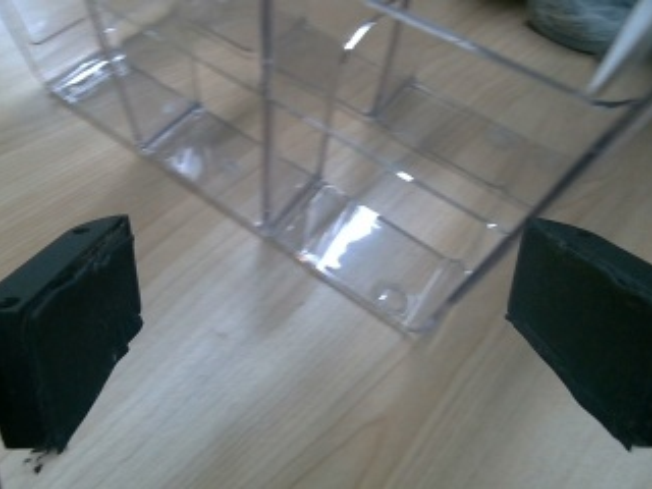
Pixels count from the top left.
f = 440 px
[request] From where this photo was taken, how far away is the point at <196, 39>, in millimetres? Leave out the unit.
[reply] 268
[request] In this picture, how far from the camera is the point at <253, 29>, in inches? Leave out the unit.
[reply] 11.0
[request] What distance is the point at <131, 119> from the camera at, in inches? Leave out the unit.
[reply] 9.0
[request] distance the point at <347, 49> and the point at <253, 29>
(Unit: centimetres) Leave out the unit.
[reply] 6.4
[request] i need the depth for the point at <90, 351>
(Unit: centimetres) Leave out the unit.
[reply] 7.8
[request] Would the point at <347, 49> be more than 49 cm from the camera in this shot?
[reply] no
